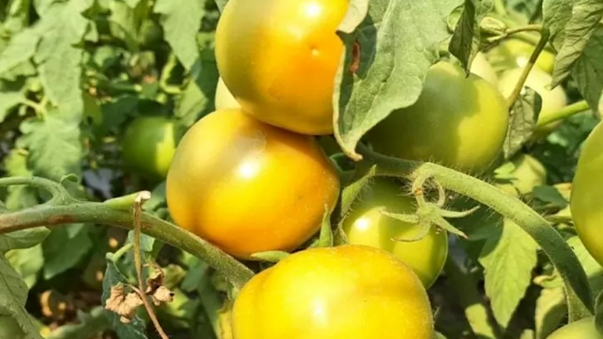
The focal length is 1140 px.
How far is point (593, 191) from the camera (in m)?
0.38
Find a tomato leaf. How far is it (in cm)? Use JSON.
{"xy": [390, 28], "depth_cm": 34.8}
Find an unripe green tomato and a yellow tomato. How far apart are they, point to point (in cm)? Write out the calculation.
Unripe green tomato: pixel (395, 231), depth ≈ 40.7 cm
Yellow tomato: pixel (286, 44), depth ≈ 36.0 cm
Offset across the image ≈ 7.3 cm
Depth offset = 40.7 − 36.0 = 4.7 cm
Total distance = √(offset across the image² + depth offset²) = √(7.3² + 4.7²) = 8.7 cm
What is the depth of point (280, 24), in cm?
36.0
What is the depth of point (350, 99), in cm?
34.1
